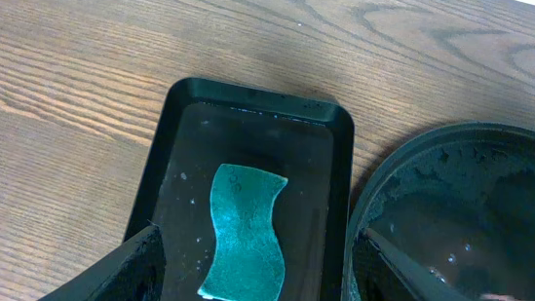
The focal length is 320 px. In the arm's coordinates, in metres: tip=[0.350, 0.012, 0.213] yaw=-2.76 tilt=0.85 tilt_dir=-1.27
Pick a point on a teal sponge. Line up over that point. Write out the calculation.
Teal sponge: pixel (247, 234)
Where the gripper would land: (237, 254)
Gap right in the image: about 0.009 m
Gap up in the image: about 0.016 m
Image right, in the arm's axes = (cos(yaw), sin(yaw)) = (cos(-2.76), sin(-2.76)) = (-0.928, -0.372)
Image up, in the arm's axes = (-sin(yaw), cos(yaw)) = (0.372, -0.928)
Move = gap right * image right + gap up * image up = 0.009 * (-0.928, -0.372) + 0.016 * (0.372, -0.928) = (-0.002, -0.018) m
Goal = tip + move = (0.350, 0.012) + (-0.002, -0.018) = (0.348, -0.006) m
Length of the move = sqrt((-0.002)^2 + (-0.018)^2) = 0.018 m
Lined up before moving (within 0.02 m)? 0.018 < 0.02, so yes
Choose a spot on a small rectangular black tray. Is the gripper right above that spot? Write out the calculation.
Small rectangular black tray: pixel (188, 151)
Where the gripper would land: (237, 254)
Gap right in the image: about -0.053 m
Gap up in the image: about 0.099 m
Image right, in the arm's axes = (cos(yaw), sin(yaw)) = (cos(-2.76), sin(-2.76)) = (-0.928, -0.372)
Image up, in the arm's axes = (-sin(yaw), cos(yaw)) = (0.372, -0.928)
Move = gap right * image right + gap up * image up = -0.053 * (-0.928, -0.372) + 0.099 * (0.372, -0.928) = (0.086, -0.072) m
Goal = tip + move = (0.350, 0.012) + (0.086, -0.072) = (0.436, -0.060) m
Length of the move = sqrt(0.086^2 + (-0.072)^2) = 0.112 m
Lined up (within 0.02 m)? 0.112 >= 0.02, so no
